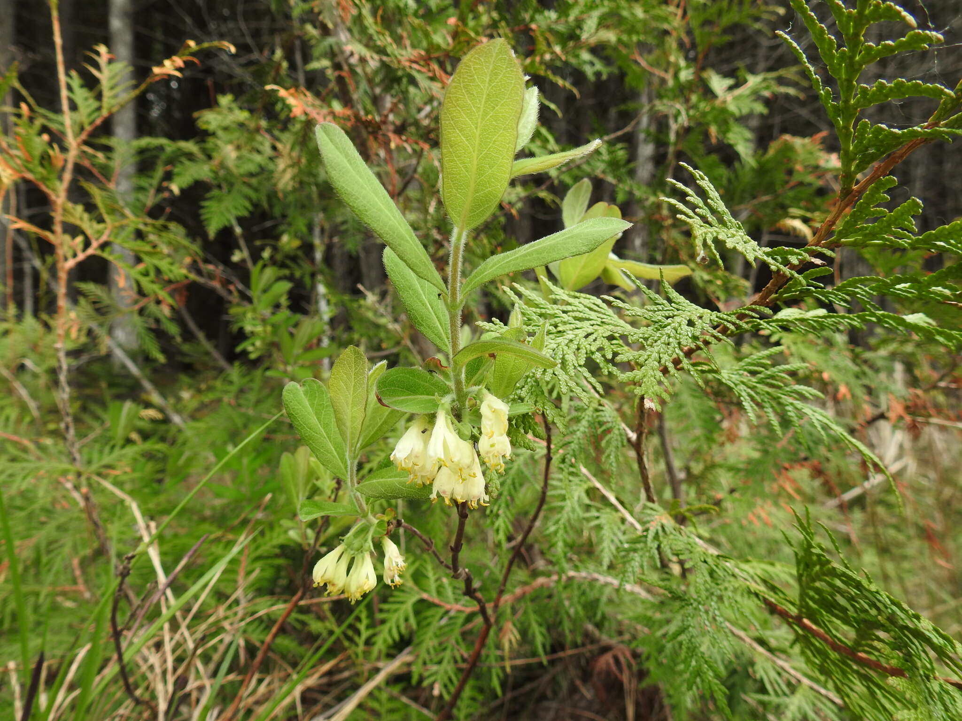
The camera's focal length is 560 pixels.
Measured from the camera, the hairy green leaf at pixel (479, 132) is 103 mm away.
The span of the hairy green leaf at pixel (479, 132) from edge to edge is 14 mm.
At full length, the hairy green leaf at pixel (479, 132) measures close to 36 mm.
